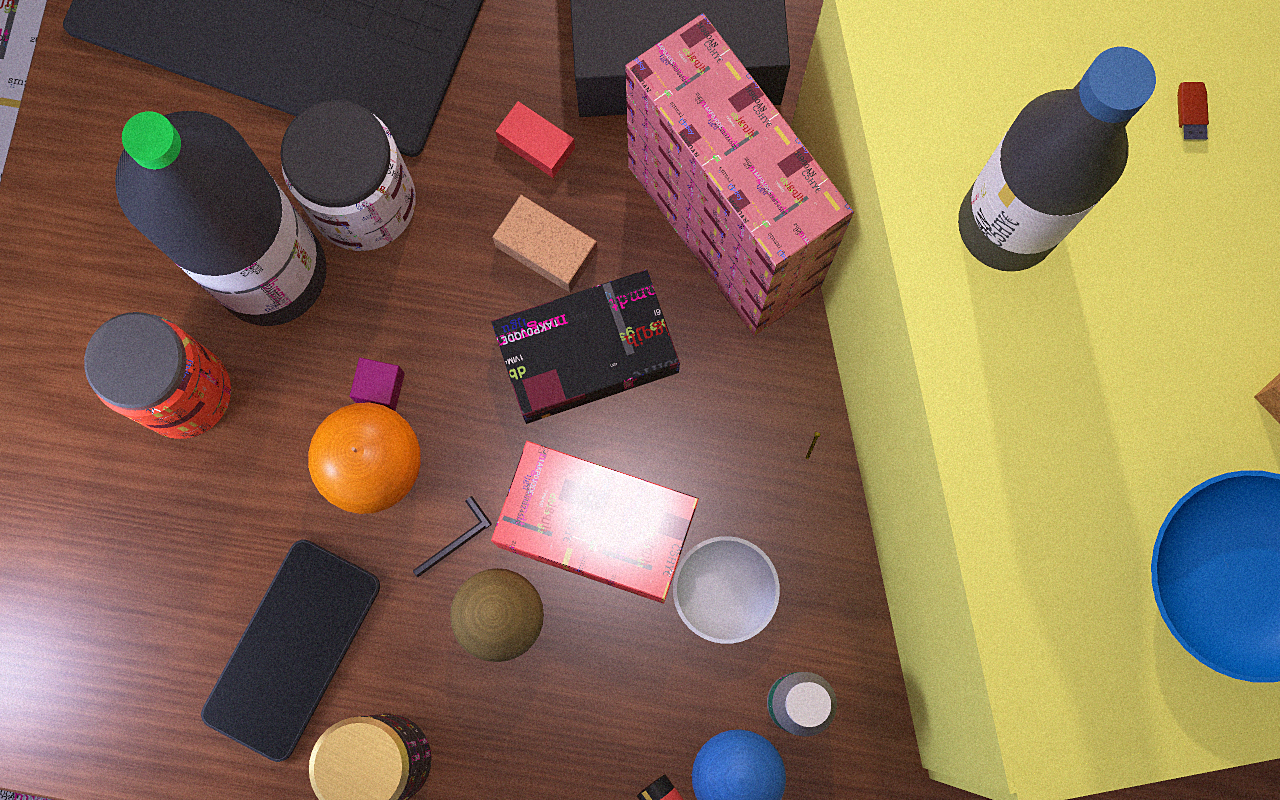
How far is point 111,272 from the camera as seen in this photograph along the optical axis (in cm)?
125.1

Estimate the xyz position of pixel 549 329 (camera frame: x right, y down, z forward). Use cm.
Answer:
(-6.7, -5.2, 120.0)

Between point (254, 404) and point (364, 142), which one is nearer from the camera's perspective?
point (364, 142)

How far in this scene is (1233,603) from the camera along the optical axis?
0.914 meters

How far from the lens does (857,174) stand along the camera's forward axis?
1013mm

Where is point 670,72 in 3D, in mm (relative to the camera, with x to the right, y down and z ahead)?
(20, -212, 1052)

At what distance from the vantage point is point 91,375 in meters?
1.105

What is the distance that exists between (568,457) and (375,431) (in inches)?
5.45

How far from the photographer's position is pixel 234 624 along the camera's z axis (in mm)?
1204

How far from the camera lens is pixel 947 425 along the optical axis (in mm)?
937

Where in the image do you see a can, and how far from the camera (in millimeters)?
(370,759), 1067 millimeters

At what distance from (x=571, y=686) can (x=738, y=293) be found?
314 mm

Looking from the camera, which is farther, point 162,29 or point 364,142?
point 162,29

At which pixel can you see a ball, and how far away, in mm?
[496,615], 1138 mm

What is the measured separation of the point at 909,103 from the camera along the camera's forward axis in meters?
0.970

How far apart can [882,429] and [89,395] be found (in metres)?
0.599

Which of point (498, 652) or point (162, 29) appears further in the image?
point (162, 29)

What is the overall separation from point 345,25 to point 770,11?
335 mm

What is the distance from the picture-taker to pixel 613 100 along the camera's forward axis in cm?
123.8
